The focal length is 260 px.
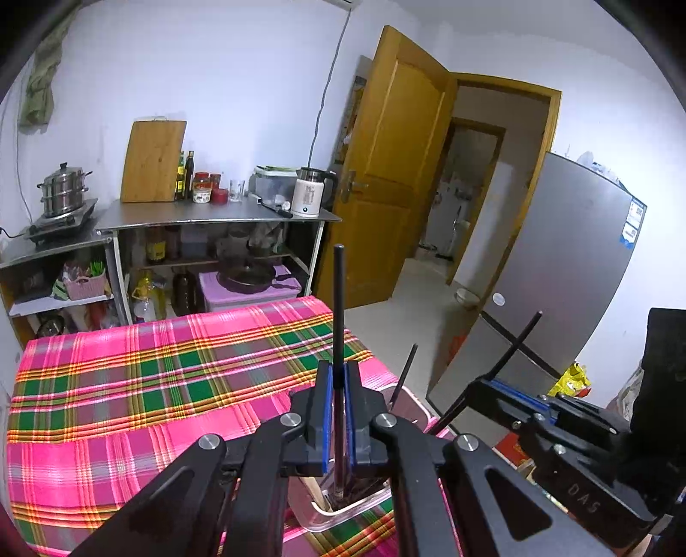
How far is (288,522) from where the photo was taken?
0.23 meters

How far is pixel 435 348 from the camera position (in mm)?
1860

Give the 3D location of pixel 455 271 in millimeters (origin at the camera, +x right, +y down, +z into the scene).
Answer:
(1392, -349, 2981)

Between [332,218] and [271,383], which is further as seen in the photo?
[332,218]

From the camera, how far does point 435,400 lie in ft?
4.45

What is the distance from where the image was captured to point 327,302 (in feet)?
5.93

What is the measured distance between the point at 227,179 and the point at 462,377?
1.67 metres

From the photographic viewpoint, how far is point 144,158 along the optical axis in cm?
92.3

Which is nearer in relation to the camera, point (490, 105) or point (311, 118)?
point (311, 118)

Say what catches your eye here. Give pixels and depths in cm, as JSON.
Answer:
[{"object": "table", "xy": [129, 386], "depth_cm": 30.8}]

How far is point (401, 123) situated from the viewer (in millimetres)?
1322

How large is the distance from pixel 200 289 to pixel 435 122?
6.166ft

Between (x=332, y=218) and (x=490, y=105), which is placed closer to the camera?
(x=332, y=218)

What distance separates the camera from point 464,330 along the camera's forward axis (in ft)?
7.15

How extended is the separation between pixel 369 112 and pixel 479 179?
99.47 inches

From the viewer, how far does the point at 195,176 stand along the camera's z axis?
3.801 ft

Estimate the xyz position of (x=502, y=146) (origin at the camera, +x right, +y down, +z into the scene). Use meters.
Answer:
(1.755, -1.665, 2.098)

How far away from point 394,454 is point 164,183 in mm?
1490
